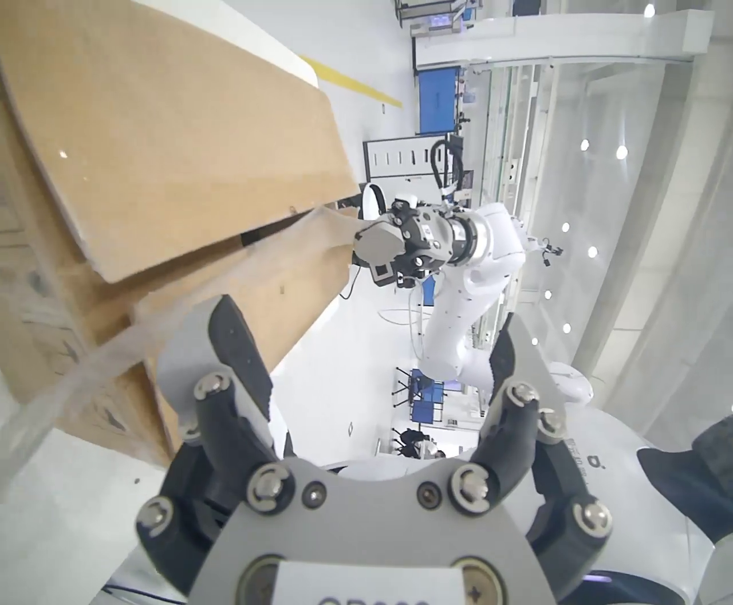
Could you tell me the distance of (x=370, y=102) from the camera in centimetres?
298.3

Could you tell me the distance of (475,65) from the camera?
189.72 inches

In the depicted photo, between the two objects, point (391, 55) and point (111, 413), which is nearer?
point (111, 413)

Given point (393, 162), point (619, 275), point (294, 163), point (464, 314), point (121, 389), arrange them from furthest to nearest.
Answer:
point (619, 275) → point (393, 162) → point (464, 314) → point (294, 163) → point (121, 389)

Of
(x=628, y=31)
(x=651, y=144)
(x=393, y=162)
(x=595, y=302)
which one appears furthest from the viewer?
(x=595, y=302)

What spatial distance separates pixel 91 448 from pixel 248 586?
1.044 feet

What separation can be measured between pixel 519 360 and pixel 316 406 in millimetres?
2385

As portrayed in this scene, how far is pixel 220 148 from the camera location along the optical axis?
0.156 metres

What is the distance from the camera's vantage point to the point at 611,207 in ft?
16.304

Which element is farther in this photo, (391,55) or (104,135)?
(391,55)

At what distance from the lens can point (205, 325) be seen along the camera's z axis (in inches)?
3.56

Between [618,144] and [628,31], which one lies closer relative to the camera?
[628,31]

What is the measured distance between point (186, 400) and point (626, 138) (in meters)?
6.823

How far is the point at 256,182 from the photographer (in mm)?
183

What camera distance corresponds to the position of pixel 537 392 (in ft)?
0.281

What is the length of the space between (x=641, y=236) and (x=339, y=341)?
17.908 feet

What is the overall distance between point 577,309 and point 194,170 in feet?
25.972

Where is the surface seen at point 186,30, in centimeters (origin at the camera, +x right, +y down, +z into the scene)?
(-10.2, -14.8, 13.5)

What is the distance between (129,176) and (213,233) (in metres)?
0.043

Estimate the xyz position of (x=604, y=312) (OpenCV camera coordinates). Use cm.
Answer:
(484.0, 21.4, 557.8)

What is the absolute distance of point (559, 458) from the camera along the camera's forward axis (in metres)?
0.074

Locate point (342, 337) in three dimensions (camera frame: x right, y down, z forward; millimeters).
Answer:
(-307, 337, 2670)

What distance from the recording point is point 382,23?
3.227 m
